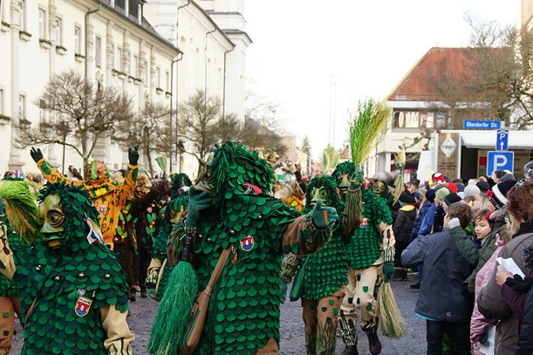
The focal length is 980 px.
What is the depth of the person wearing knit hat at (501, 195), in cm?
782.8
